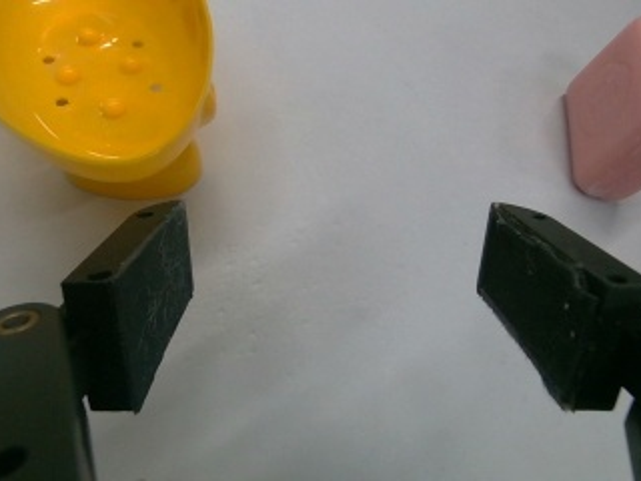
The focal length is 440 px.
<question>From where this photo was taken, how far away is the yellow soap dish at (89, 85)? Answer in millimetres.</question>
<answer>154</answer>
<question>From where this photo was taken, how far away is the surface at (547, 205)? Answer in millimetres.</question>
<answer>208</answer>
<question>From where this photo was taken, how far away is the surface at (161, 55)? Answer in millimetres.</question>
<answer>165</answer>
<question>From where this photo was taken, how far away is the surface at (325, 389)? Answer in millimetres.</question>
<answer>148</answer>
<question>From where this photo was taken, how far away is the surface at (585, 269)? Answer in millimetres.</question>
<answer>78</answer>
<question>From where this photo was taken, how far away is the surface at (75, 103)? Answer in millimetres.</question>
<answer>149</answer>
